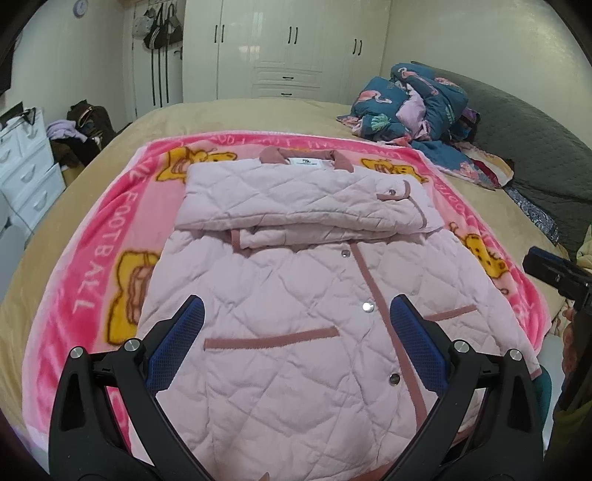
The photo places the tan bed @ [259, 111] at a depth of 112 cm.
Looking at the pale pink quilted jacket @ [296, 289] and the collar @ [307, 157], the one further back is the collar.
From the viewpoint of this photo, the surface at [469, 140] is 113 cm away.
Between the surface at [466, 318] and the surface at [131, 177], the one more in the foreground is the surface at [466, 318].
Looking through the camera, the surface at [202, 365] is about 18 cm away.
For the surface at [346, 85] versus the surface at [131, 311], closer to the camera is the surface at [131, 311].
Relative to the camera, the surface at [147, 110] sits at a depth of 234 cm.
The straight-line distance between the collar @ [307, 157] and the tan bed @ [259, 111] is 74 cm.
